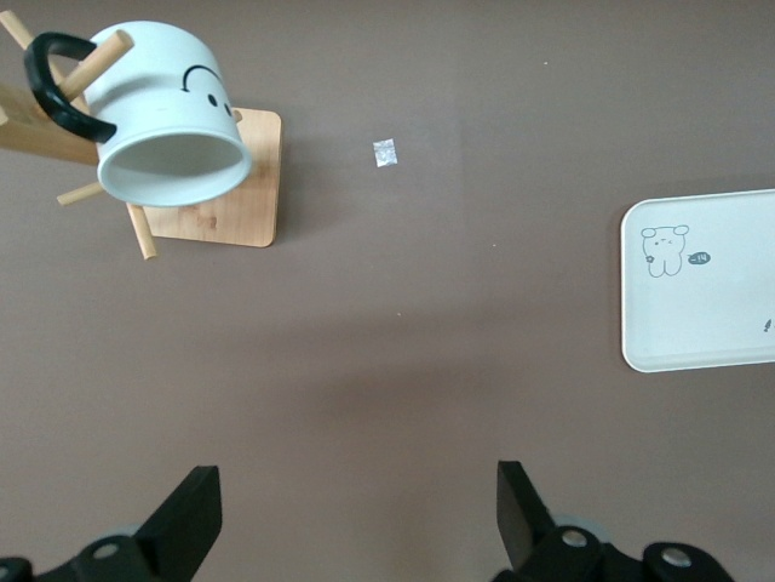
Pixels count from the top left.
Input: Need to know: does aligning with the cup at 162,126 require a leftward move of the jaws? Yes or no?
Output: Yes.
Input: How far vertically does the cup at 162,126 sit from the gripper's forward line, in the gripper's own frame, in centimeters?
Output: Up by 15.2cm.
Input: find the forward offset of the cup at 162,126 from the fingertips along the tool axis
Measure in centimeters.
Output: 12.4cm.
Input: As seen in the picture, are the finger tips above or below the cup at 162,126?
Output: Below.
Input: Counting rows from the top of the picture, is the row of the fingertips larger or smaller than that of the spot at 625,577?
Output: Smaller.
